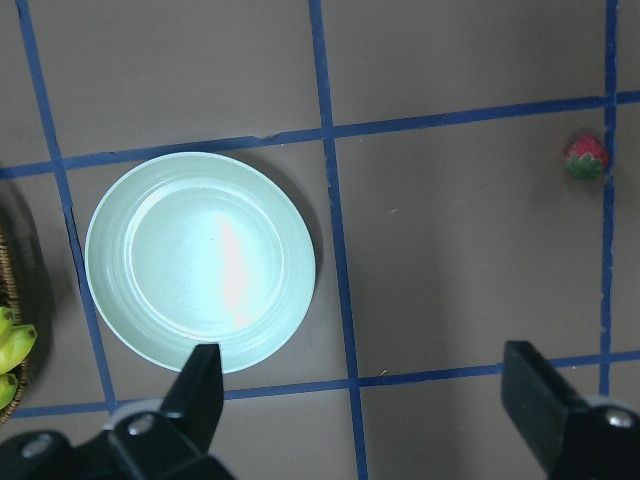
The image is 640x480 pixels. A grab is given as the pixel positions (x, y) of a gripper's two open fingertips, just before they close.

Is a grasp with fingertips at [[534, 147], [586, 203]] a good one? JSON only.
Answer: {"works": false, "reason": "slips"}

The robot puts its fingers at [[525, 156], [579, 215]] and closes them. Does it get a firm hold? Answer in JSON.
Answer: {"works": false, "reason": "misses"}

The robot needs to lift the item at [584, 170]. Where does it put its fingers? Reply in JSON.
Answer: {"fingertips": [[574, 190], [587, 120]]}

